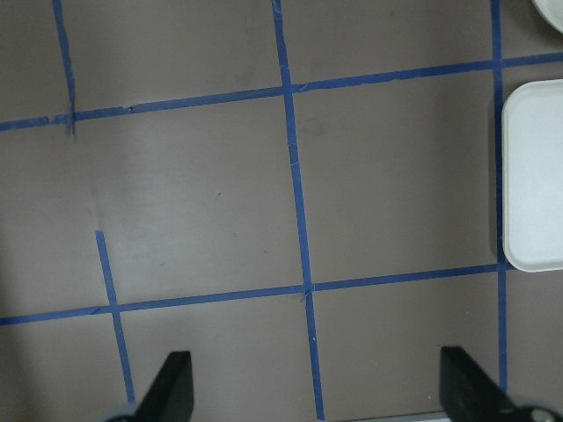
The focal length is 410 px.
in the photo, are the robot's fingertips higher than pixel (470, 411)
Yes.
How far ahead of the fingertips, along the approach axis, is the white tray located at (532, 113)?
Looks like 328 mm.
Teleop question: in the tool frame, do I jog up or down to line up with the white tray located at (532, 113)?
It's up in the gripper's frame.
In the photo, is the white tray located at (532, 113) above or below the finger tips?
In the photo, the white tray located at (532, 113) is above the finger tips.
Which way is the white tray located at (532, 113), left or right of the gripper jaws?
Right, that's it.
